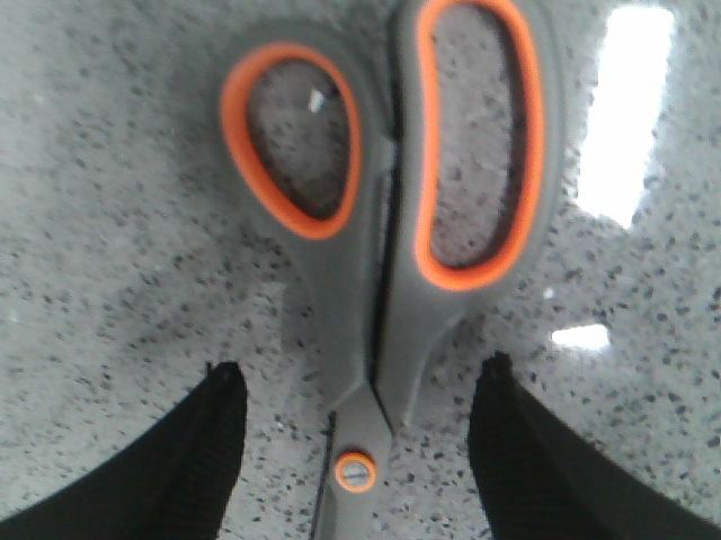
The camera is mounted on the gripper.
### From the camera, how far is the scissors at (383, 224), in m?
~0.129m

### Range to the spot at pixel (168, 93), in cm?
~13.4cm

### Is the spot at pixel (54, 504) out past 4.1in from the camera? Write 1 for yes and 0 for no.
0

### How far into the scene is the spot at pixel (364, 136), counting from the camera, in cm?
~12.0cm

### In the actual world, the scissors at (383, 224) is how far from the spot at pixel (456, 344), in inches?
~1.4in

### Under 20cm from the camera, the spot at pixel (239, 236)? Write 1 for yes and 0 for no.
1

